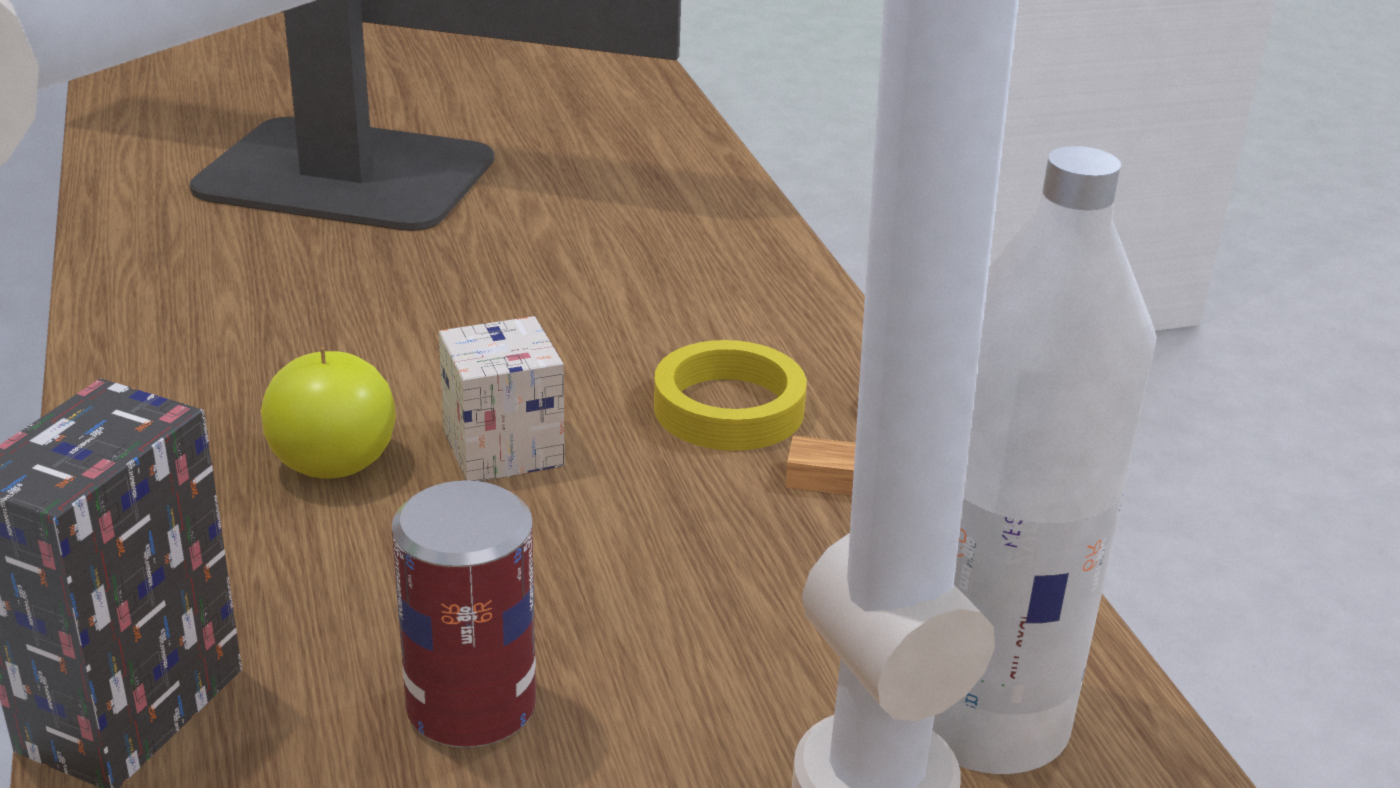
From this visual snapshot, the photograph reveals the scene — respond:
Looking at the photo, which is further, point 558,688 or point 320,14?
point 320,14

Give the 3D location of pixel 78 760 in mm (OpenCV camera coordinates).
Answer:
(-296, 174, 764)

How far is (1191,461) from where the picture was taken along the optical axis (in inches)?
96.02

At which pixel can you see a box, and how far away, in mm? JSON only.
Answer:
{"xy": [502, 398], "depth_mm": 969}

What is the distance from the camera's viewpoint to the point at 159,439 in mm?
733

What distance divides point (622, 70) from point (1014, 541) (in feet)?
3.247

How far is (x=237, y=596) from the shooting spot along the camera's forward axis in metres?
0.893

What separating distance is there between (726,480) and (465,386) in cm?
17.5

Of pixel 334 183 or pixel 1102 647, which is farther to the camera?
pixel 334 183

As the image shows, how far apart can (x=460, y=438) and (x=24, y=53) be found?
60.6cm

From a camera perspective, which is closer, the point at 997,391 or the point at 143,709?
the point at 997,391

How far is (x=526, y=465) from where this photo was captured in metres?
1.001

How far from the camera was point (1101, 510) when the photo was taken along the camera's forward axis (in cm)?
72.5

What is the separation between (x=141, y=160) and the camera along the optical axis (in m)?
1.381

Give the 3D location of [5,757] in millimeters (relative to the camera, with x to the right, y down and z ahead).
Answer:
(-790, 414, 1827)

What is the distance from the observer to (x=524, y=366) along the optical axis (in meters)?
0.967

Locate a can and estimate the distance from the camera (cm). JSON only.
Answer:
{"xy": [466, 612], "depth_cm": 75.0}

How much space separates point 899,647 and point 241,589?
1.346 feet

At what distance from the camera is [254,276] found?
121.1 cm
